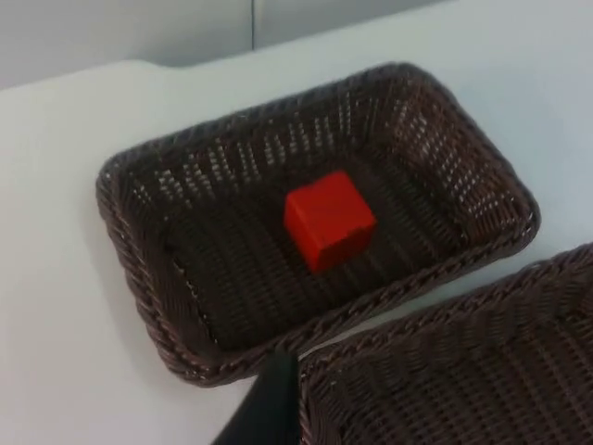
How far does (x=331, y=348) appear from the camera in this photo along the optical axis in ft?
1.20

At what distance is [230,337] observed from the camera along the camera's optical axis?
1.352 ft

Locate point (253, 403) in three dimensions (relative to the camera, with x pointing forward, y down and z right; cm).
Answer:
(9.0, 2.7, -0.7)

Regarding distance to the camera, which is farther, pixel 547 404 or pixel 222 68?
pixel 222 68

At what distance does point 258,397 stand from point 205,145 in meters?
0.36

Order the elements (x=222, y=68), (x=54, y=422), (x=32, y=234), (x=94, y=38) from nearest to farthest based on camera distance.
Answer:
(x=54, y=422)
(x=32, y=234)
(x=94, y=38)
(x=222, y=68)

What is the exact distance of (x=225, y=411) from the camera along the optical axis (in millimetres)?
403

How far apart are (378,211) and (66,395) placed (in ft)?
0.90

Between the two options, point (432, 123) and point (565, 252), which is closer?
point (565, 252)

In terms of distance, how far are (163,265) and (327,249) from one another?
12.1 cm

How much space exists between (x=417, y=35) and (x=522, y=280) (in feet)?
1.06

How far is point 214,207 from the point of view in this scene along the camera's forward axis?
1.537 ft

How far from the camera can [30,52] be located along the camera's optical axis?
50.9 centimetres

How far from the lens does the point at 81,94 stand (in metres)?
0.54

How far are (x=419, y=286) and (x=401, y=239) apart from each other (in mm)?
88

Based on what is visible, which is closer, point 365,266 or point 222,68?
point 365,266

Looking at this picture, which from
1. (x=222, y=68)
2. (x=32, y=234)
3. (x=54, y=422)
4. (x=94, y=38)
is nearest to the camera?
(x=54, y=422)

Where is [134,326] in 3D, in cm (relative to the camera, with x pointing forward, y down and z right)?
(42.9, 7.1, -12.4)

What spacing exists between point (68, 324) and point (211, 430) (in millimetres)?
134

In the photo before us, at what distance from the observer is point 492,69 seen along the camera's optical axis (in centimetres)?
59.2

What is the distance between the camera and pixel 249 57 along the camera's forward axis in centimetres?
57.4

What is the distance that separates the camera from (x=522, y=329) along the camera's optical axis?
430 millimetres

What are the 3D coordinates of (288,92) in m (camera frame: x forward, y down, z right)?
(0.555, -0.137, -0.011)
